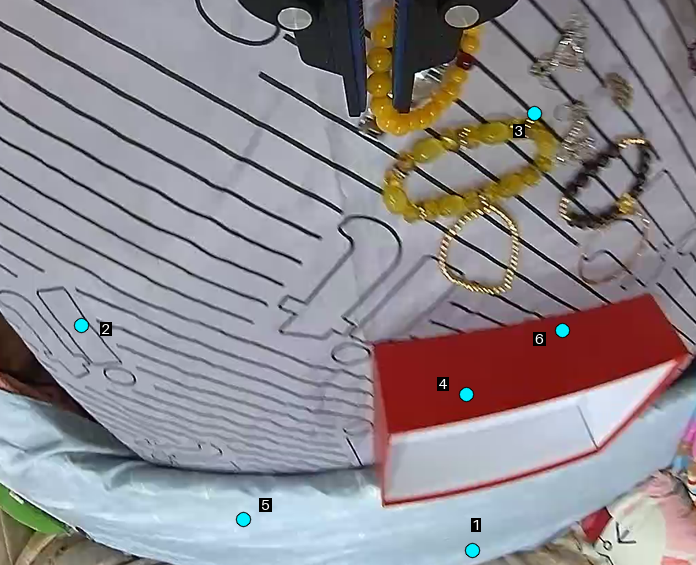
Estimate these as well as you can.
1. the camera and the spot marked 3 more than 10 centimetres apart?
Yes.
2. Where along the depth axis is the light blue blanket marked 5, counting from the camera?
Maybe 48.6 centimetres.
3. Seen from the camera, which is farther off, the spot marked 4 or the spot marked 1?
The spot marked 1 is farther.
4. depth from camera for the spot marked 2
I'd estimate 24.5 centimetres.
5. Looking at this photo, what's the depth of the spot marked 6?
I'd say 26.8 centimetres.
